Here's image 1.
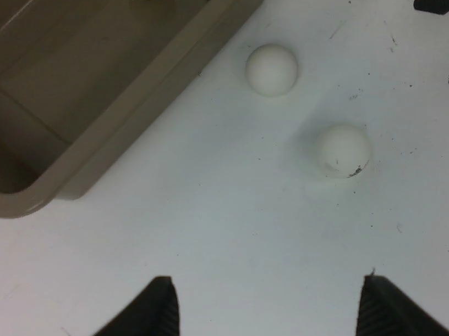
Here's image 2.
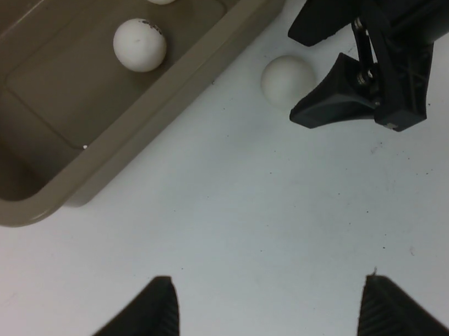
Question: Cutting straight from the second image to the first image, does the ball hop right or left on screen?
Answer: right

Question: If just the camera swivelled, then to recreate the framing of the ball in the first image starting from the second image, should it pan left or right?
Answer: left

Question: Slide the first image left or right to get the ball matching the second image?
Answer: left

